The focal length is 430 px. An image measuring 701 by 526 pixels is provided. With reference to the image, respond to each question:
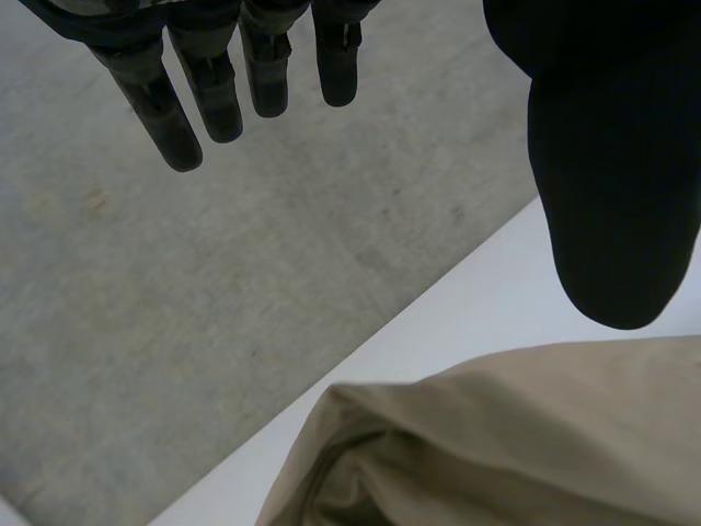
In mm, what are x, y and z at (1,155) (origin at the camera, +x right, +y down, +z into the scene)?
(-455, -145, 554)

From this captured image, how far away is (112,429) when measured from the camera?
598mm

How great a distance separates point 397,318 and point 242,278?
260 mm

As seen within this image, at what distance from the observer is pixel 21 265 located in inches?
22.14

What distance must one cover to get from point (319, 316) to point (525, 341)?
0.321 metres

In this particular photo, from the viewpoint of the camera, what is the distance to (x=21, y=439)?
0.565 m

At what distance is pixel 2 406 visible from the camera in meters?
0.559

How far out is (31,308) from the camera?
0.567 m

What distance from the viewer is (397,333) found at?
0.678 meters

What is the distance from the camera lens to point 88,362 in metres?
0.588

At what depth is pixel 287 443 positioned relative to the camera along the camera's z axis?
1.918 feet

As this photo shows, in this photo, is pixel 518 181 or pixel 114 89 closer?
pixel 114 89

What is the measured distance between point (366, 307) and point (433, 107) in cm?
36.5

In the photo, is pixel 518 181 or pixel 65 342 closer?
pixel 65 342

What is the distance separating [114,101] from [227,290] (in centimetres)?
30.7

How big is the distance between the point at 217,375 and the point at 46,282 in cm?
26.2

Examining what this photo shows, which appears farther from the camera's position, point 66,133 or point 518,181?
point 518,181

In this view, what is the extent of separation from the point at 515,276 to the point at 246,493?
0.461 meters

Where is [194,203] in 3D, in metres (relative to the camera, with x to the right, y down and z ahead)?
(-0.230, -0.093, 0.629)

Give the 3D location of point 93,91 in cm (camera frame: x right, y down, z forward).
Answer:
(-35.4, -24.1, 58.6)

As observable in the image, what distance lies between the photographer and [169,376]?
2.036ft
